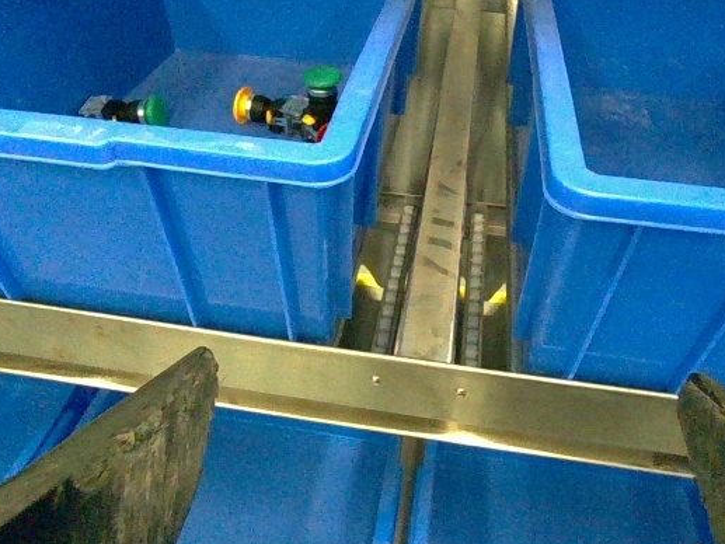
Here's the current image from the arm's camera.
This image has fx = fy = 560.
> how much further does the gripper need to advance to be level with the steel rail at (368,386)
~18.7 cm
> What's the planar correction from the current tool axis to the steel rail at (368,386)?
left 2.5 cm / down 18.2 cm
